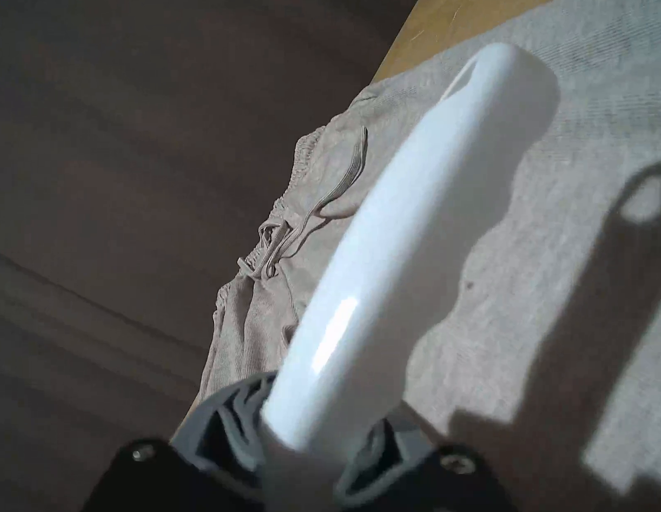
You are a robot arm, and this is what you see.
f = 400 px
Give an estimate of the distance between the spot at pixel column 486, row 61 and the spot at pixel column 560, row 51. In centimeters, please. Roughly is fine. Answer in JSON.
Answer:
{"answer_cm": 10}
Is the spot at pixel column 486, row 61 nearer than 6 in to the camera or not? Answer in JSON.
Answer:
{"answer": true}
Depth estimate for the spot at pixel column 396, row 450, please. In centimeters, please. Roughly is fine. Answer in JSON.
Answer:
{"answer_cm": 9}
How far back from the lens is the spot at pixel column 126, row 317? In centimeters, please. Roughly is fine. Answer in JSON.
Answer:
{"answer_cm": 107}
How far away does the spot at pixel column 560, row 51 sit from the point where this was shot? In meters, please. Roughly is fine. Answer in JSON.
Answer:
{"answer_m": 0.15}
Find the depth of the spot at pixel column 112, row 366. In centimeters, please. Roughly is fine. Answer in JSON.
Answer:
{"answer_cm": 108}
